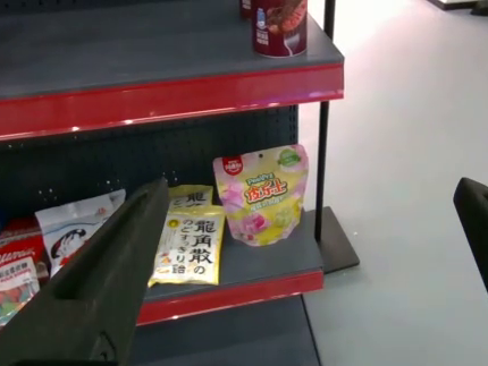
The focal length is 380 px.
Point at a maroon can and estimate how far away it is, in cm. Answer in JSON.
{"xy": [286, 23], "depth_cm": 40.2}
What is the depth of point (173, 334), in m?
1.084
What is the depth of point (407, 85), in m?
2.191
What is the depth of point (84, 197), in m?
0.860
